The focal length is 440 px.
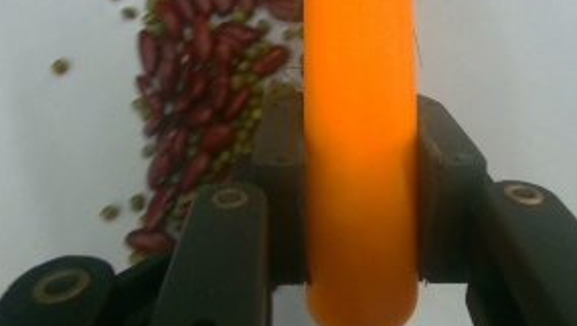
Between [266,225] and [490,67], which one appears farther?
[490,67]

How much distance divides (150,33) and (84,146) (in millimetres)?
45

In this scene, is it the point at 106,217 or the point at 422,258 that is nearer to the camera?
the point at 422,258

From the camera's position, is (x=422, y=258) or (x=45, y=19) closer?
(x=422, y=258)

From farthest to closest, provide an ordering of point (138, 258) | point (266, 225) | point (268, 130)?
point (138, 258) → point (268, 130) → point (266, 225)

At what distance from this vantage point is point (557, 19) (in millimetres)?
158

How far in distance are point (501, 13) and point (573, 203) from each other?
75 millimetres

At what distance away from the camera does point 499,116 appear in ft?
0.505

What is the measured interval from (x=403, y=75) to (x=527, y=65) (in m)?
0.096

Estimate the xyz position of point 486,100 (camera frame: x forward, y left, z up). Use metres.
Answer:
(0.154, -0.072, 0.023)

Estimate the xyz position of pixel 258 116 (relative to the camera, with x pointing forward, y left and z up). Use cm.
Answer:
(14.9, 1.0, 1.6)

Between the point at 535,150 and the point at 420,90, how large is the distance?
0.047 metres

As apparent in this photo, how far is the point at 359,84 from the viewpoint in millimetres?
87

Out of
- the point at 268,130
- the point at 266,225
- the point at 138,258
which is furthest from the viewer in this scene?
the point at 138,258

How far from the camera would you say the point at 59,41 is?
0.154m

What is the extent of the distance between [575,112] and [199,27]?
140 millimetres

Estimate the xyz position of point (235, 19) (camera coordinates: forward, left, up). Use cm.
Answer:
(15.5, 1.9, 5.1)

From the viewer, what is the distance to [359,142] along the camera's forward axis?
0.285 feet

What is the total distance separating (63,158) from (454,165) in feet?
0.418

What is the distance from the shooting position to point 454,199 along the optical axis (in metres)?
0.078

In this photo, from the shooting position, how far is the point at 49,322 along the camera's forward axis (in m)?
0.056

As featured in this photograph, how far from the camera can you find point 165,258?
0.075 meters

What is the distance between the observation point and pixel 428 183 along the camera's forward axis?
8.1 centimetres
